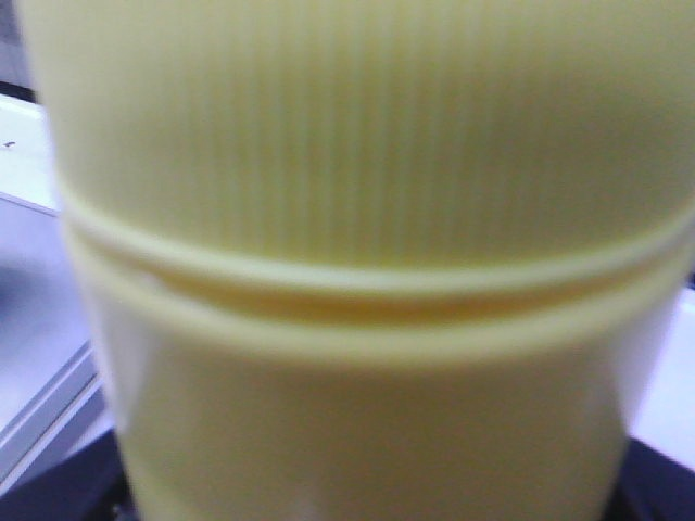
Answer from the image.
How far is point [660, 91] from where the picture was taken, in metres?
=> Roughly 0.09m.
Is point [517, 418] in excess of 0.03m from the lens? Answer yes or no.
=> Yes.
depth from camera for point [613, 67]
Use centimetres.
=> Roughly 8cm.
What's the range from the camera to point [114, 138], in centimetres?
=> Roughly 14cm.
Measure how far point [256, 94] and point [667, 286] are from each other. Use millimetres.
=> Roughly 118mm.
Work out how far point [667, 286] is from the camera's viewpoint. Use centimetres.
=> Roughly 14cm.
